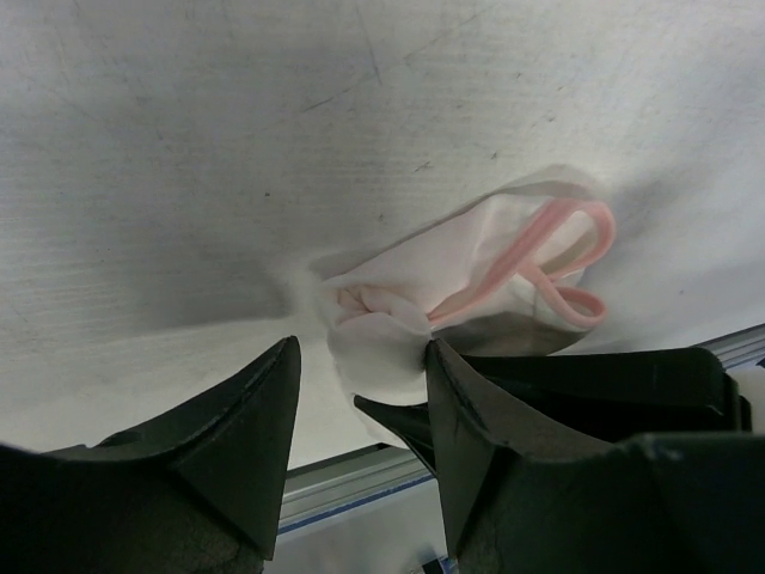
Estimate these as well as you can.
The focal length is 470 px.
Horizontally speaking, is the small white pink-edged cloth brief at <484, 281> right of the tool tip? yep
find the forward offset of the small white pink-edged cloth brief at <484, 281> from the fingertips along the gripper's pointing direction 0.034 m or so.
